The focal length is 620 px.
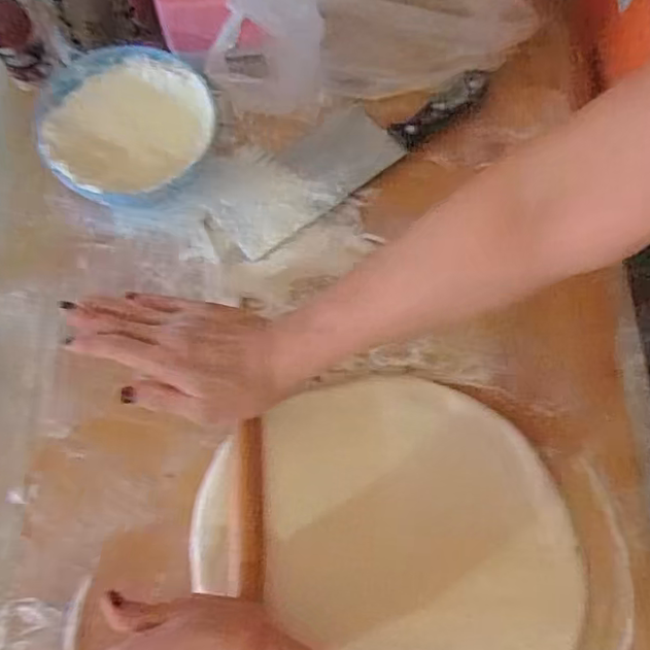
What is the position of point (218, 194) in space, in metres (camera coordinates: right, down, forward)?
(-0.098, -0.121, 0.588)

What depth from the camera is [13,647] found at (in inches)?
18.30

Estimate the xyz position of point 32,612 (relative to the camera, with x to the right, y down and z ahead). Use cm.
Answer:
(-22.0, 21.7, 47.6)

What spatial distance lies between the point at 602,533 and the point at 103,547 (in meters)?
0.396

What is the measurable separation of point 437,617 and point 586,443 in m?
0.188

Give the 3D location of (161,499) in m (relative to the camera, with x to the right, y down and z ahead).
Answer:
(-0.131, 0.140, 0.504)

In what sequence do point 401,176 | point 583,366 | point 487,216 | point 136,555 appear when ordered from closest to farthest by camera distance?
point 487,216 → point 136,555 → point 583,366 → point 401,176

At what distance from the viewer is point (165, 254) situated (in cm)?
57.0

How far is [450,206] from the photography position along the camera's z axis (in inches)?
14.08

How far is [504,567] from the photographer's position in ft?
1.562

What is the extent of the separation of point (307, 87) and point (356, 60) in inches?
2.10

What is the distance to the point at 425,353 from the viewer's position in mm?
535

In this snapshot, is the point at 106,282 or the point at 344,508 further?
the point at 106,282

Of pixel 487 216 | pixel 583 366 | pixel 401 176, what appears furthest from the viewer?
pixel 401 176

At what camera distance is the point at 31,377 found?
541 millimetres

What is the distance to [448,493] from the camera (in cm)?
49.8

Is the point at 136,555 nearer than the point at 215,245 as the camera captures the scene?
Yes

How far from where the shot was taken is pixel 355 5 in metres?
0.578

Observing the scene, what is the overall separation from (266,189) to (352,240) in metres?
0.095

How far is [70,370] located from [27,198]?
0.697 ft

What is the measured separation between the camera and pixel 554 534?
1.585 ft

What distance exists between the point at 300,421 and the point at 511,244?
23.7 cm
